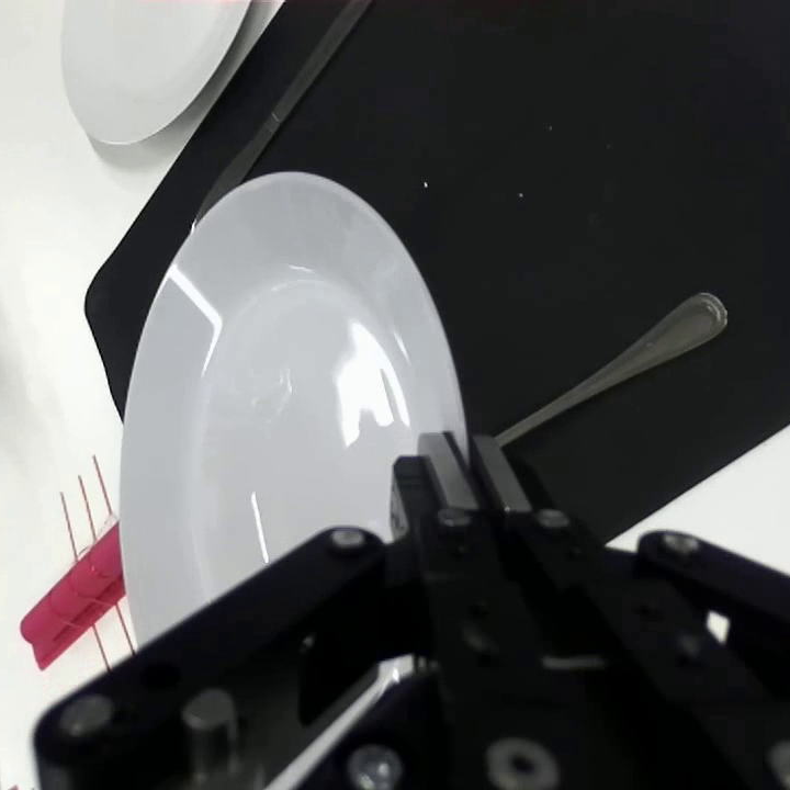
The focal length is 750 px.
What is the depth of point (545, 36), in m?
0.347
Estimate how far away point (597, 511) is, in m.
0.312
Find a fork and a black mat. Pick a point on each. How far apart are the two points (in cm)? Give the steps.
Fork: at (619, 368), depth ≈ 30.9 cm
Black mat: at (610, 196), depth ≈ 32.0 cm
Offset across the image ≈ 7.3 cm
Depth offset = 32.0 − 30.9 = 1.1 cm
Straight-line distance = √(offset across the image² + depth offset²) = √(7.3² + 1.1²) = 7.4 cm
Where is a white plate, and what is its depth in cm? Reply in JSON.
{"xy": [291, 374], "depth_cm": 24.8}
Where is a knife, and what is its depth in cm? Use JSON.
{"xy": [280, 115], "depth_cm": 45.9}
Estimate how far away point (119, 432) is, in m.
0.549
